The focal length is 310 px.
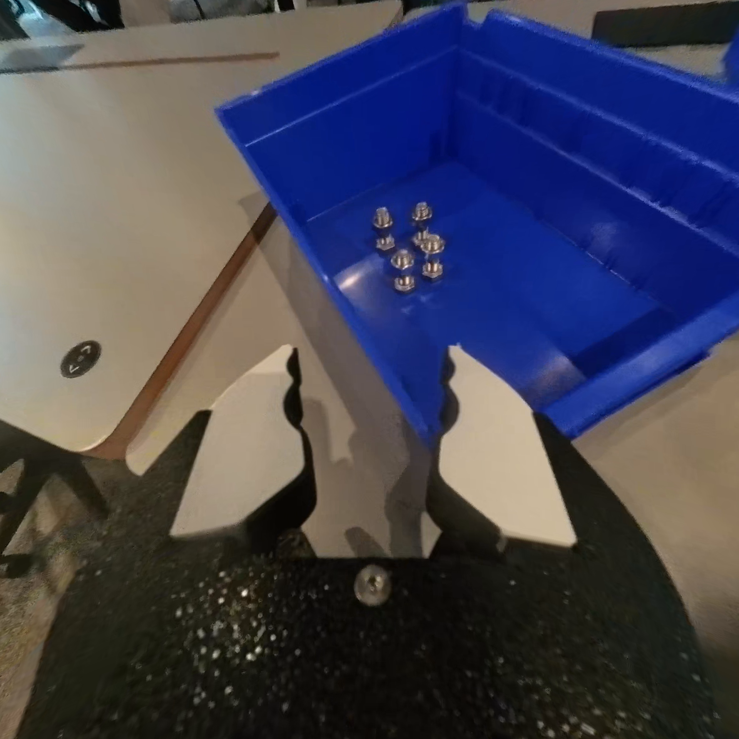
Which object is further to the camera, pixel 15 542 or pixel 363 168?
pixel 15 542

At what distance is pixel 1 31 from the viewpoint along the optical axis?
227.3 centimetres

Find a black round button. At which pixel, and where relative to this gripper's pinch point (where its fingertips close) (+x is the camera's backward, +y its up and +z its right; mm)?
(79,358), offset (-114, 0, -242)

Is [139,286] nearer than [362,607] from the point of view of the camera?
No

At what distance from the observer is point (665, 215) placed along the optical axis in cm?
18.5

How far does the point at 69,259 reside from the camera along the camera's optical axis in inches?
12.71

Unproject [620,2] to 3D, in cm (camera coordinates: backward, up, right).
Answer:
(-40.6, 48.0, 32.8)

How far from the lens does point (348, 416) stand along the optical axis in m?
0.21

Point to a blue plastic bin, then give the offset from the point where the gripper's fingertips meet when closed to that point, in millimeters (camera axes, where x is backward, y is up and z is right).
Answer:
(351,132), offset (-120, 193, -15)

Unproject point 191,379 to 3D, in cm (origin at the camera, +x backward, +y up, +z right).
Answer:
(-24.6, -0.8, -14.1)

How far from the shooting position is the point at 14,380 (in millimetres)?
258

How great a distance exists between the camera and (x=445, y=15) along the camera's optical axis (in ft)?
0.78

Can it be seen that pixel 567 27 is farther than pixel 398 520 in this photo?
Yes

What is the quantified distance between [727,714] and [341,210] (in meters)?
0.39

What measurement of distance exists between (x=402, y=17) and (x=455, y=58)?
1.249ft

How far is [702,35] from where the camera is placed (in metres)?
0.34

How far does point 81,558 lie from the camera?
0.88 m

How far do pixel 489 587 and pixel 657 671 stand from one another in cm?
2.4

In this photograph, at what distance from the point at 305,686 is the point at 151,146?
0.57 m
